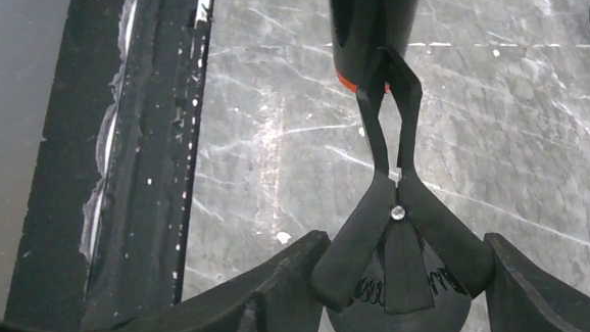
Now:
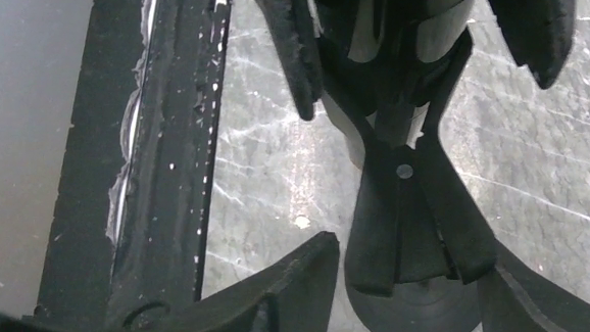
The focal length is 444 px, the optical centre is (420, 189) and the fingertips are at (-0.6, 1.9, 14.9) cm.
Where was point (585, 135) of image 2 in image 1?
[554, 154]
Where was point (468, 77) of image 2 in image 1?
[444, 97]
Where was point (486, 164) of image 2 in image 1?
[462, 182]
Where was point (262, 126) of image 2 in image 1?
[243, 142]
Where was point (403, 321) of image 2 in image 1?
out of view
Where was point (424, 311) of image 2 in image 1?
[400, 327]
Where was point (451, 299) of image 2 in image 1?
[428, 317]
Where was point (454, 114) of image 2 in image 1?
[432, 133]
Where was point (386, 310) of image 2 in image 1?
[363, 326]
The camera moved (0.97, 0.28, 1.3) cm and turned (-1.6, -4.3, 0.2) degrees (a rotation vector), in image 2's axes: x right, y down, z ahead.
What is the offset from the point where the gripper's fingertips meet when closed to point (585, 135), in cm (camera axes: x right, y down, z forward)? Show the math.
In image 1: (554, 154)
Lens distortion: small
Corrected for the turn = (554, 154) rotated by (1.6, 4.3, -0.2) degrees = (592, 140)
Shift in x = 592 - 585 = 7 px, too small to triangulate
Depth ≈ 35.3 cm
Right of the camera = (x - centre x) * depth / focal length = (585 - 420) * 35.3 / 444 = 13.1 cm
Down from the camera = (y - centre y) * depth / focal length = (135 - 189) * 35.3 / 444 = -4.3 cm
From the fingertips = (right, down, depth) - fingertips = (13.1, -4.3, 35.3) - (-0.6, 1.9, 14.9) = (13.7, -6.2, 20.4) cm
Between the fingers? no
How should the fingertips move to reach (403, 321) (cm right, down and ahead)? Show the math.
In image 1: out of view, so can't triangulate
Depth ≈ 31.1 cm
Right of the camera = (x - centre x) * depth / focal length = (403 - 420) * 31.1 / 444 = -1.2 cm
Down from the camera = (y - centre y) * depth / focal length = (321 - 189) * 31.1 / 444 = 9.2 cm
From the fingertips = (right, down, depth) - fingertips = (-1.2, 9.2, 31.1) - (-0.6, 1.9, 14.9) = (-0.6, 7.3, 16.2) cm
Between the fingers? no
